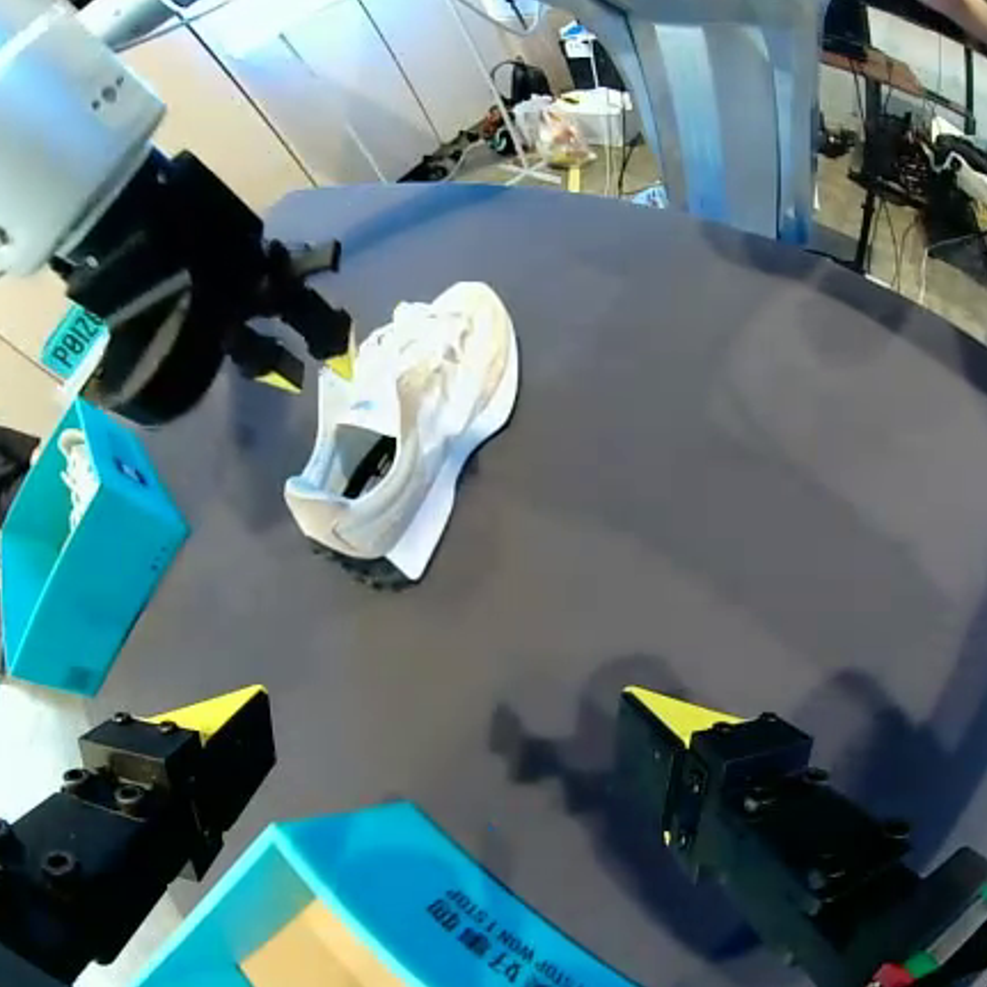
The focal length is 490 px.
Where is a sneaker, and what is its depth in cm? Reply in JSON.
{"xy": [406, 422], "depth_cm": 33.0}
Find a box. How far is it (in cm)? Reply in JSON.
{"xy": [381, 914], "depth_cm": 17.4}
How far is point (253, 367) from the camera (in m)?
0.284
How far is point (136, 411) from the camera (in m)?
0.167
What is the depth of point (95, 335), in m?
1.358
